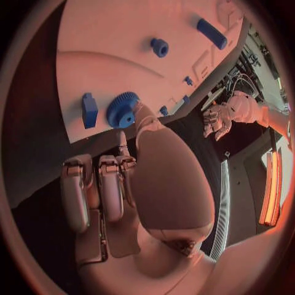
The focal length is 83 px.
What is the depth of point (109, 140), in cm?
21.4
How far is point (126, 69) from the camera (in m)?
0.083
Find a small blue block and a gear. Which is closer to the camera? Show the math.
Small blue block: at (90, 110), depth: about 6.8 cm
Gear: at (123, 110), depth: about 11.6 cm
Depths: 6.8 < 11.6
Closer: small blue block
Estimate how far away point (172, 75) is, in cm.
13.5
